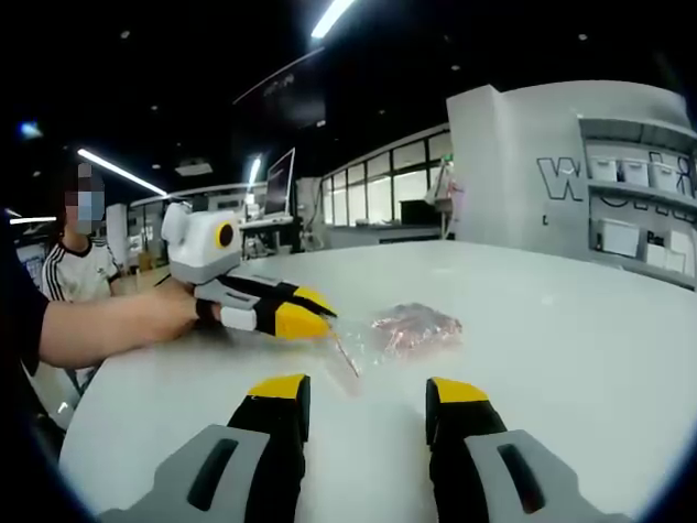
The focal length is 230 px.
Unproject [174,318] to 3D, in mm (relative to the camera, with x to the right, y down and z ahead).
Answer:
(-186, 57, 191)

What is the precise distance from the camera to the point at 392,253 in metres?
0.759

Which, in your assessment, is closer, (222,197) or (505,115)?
(505,115)

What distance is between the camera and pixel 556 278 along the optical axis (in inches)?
14.70

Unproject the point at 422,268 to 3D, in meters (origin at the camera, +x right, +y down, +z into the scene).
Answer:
(0.174, 0.015, 0.531)

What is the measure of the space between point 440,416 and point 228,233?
22.8cm

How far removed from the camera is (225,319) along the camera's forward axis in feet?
0.598

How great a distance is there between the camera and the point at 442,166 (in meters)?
2.432

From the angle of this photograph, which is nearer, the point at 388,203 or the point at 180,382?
the point at 180,382

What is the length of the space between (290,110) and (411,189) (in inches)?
133.97

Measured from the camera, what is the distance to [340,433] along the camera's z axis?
107 millimetres

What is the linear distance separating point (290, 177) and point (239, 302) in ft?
2.003

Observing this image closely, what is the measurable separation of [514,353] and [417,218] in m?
3.205

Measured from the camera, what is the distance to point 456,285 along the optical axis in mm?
376

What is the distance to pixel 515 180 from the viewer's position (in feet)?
6.132

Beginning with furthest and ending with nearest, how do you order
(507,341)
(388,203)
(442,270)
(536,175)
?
(388,203) → (536,175) → (442,270) → (507,341)

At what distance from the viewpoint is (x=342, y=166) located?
4.883 metres

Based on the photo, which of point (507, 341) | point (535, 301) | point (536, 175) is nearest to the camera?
point (507, 341)

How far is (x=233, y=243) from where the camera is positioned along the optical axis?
22.3cm

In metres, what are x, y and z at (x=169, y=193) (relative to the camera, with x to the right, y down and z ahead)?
(-4.180, -1.635, 4.035)

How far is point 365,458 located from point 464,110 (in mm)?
3087

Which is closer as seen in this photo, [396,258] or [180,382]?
[180,382]

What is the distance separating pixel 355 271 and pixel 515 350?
388 millimetres
